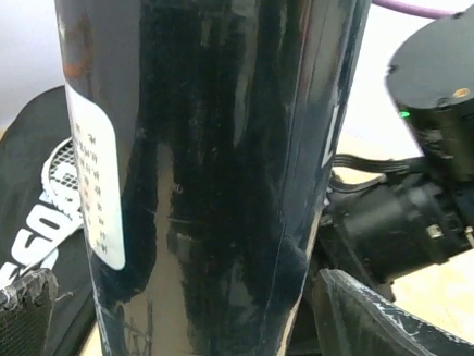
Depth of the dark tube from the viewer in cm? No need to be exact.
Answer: 7
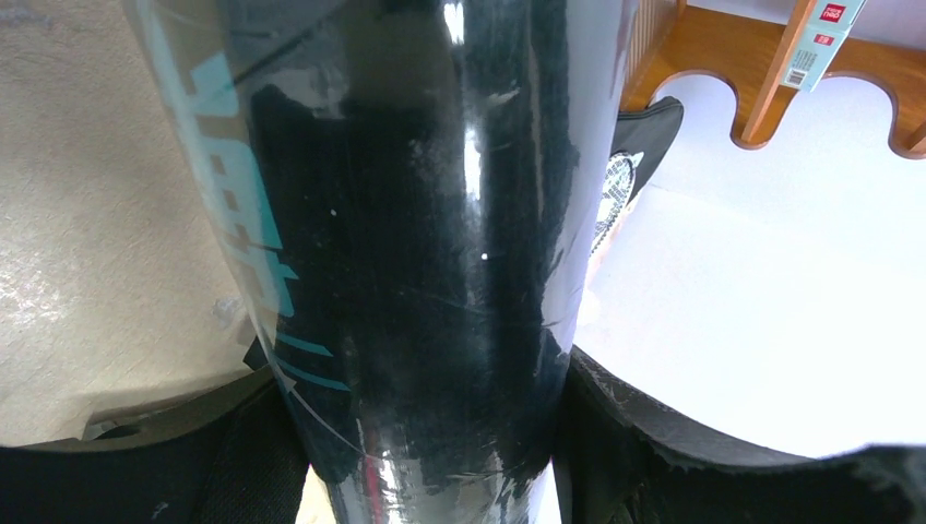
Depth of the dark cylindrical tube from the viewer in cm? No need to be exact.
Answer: 6
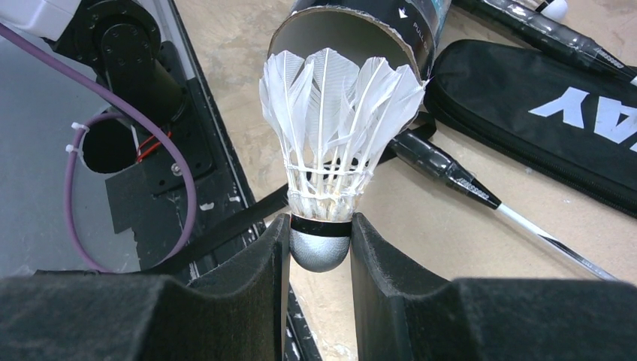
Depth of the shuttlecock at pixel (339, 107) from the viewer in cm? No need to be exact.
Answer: 12
